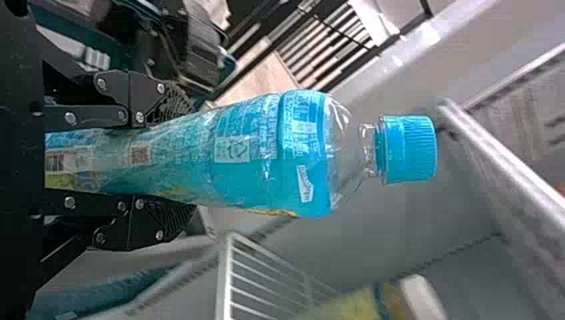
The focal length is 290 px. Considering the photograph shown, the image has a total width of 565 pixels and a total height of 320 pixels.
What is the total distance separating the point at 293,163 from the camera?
0.342ft

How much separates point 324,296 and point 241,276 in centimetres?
20.5

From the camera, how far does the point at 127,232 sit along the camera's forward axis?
13.2 cm

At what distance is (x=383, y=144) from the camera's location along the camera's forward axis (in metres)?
0.110

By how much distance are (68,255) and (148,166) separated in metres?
0.046

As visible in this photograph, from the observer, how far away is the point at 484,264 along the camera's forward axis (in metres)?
0.465

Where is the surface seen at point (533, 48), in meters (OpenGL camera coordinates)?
(0.227, 0.101, -0.265)

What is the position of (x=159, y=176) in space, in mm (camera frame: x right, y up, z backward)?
(-59, -8, -134)

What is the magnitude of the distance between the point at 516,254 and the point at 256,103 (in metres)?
0.496

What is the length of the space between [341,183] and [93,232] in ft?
0.339

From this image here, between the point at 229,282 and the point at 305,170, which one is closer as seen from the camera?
the point at 305,170

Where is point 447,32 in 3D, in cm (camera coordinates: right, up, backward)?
(14.0, 11.1, -25.2)

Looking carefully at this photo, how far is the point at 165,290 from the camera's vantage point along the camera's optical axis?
0.450 meters

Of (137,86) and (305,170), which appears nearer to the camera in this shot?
(305,170)

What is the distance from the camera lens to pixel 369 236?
16.84 inches

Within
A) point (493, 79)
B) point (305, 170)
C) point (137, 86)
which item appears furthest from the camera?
point (493, 79)

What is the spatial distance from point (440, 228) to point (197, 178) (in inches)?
16.78

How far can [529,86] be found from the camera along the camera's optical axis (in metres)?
0.286

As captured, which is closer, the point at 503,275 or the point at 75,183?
the point at 75,183

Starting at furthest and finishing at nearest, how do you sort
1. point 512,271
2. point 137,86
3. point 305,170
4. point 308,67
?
1. point 308,67
2. point 512,271
3. point 137,86
4. point 305,170

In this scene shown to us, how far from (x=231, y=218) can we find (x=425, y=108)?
0.254 m

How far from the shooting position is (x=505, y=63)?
27.1cm

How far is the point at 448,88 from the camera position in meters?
0.282
